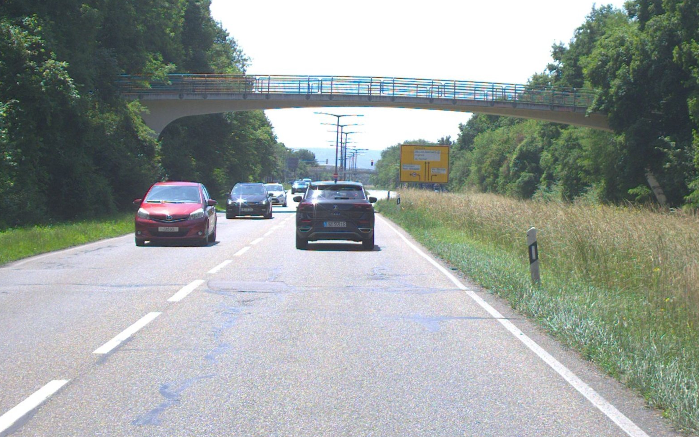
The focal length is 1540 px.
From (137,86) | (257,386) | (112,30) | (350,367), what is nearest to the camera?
(257,386)

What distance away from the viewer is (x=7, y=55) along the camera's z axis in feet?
157

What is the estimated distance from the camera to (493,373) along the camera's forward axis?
40.1ft

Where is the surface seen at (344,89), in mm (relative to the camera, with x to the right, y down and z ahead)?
(-240, -6618, 79918)

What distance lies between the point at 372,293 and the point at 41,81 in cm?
2973

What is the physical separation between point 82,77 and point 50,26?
2.16 meters

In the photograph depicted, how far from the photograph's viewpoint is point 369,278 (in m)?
23.8

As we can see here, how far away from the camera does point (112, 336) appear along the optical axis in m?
14.8

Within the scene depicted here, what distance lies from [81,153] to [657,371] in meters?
46.7

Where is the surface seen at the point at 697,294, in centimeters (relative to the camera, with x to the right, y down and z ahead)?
(361, 78, 1596)

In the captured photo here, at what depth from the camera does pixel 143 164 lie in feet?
228

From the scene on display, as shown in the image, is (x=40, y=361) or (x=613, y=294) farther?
(x=613, y=294)

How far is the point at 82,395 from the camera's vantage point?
10.7 metres

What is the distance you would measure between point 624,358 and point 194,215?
2474cm

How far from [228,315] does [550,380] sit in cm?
613

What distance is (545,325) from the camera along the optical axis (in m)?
16.2

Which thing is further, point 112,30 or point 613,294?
point 112,30

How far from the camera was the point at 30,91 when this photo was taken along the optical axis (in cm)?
4859

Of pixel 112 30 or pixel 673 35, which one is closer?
pixel 112 30

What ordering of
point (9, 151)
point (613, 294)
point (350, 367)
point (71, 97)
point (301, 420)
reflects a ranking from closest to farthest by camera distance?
point (301, 420) → point (350, 367) → point (613, 294) → point (9, 151) → point (71, 97)

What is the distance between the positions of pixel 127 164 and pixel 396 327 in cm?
5220

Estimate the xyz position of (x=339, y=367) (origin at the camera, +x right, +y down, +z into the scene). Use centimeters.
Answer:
(-8, 120, 1248)

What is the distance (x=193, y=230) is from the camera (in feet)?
120
